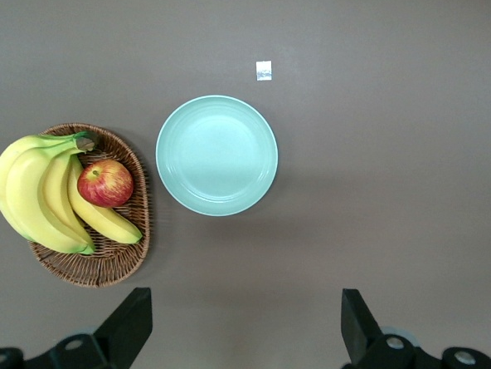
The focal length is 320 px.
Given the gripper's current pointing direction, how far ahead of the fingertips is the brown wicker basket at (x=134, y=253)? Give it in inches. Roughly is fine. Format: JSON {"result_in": 15}
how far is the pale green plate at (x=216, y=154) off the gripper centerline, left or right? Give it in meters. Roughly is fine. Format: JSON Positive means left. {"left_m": 0.08}
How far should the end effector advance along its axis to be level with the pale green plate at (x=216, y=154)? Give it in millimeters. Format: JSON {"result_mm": 382}
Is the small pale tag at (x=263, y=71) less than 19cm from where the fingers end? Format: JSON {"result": false}
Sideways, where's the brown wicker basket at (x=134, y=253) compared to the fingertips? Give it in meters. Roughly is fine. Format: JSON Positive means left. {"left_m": 0.22}
